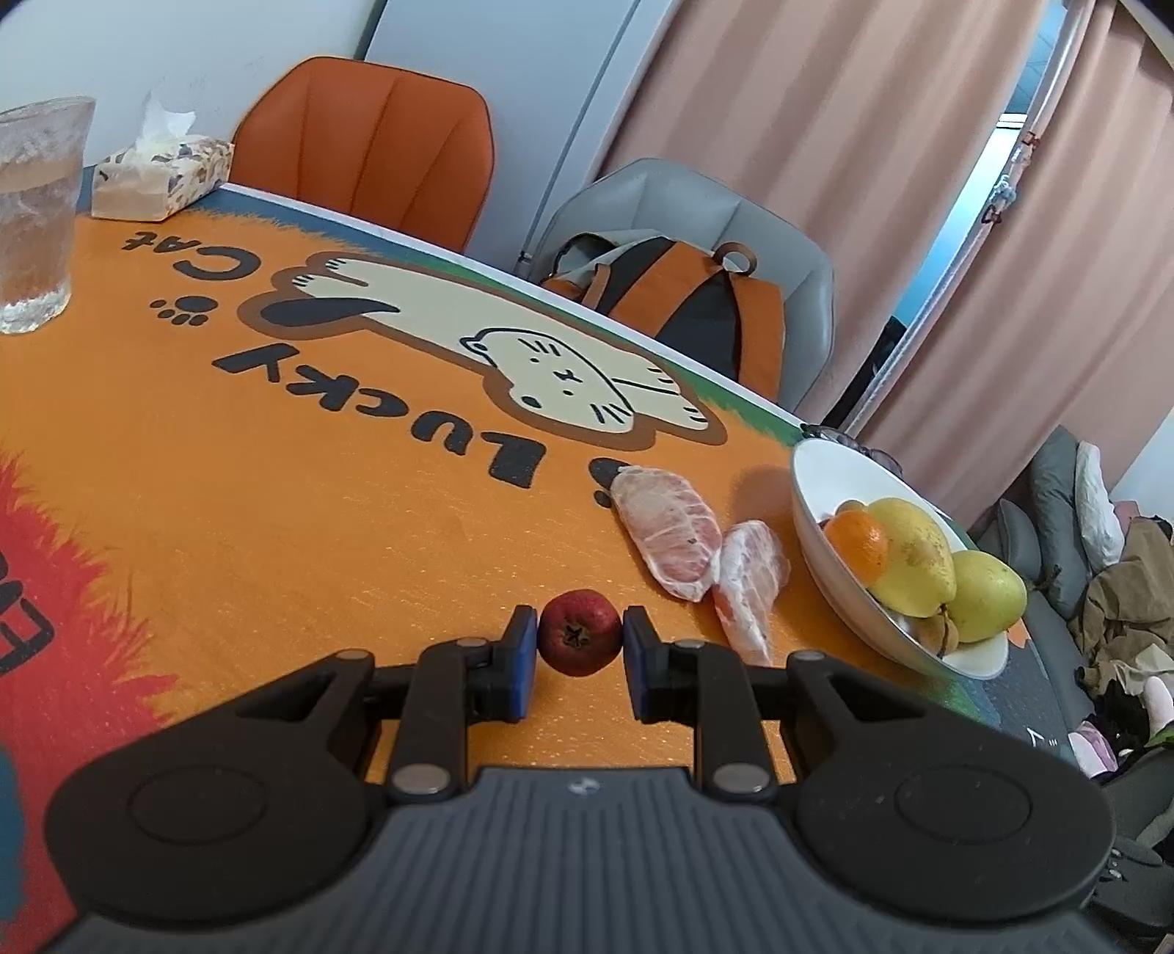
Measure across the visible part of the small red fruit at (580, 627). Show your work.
Real size ~ 2.3 cm
Opposite edges: (580, 589), (580, 676)
Apparent size = 676 - 589 = 87 px
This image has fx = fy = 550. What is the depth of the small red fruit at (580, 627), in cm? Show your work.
Distance from the camera = focal length * real size / apparent size = 550 * 2.3 / 87 = 14.5 cm
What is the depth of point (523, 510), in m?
0.246
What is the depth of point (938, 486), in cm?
167.0
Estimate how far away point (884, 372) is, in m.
1.497
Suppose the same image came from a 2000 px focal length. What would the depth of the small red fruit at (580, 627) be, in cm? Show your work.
Distance from the camera = focal length * real size / apparent size = 2000 * 2.3 / 87 = 52.9 cm
